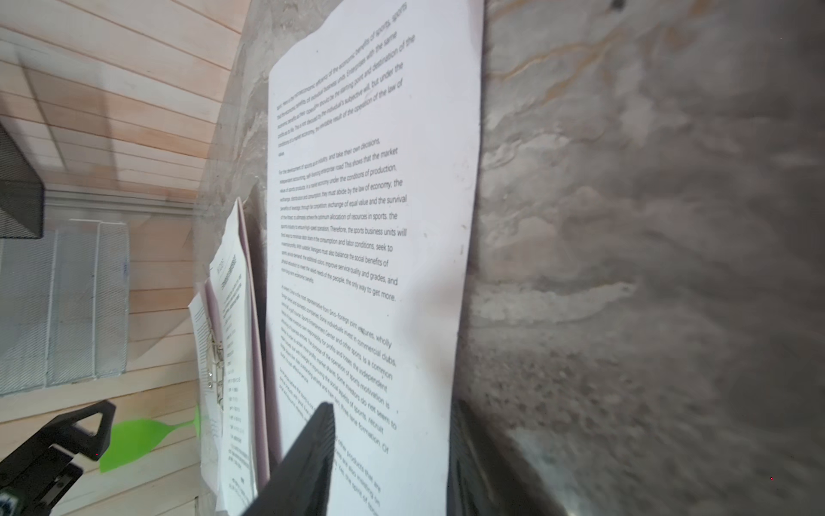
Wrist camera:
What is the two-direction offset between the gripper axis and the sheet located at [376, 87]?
0.5 centimetres left and 9.2 centimetres up
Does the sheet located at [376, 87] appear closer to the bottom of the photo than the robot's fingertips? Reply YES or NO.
NO
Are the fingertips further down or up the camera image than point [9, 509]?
up
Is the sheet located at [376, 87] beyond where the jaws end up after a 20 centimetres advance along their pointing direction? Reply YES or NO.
NO
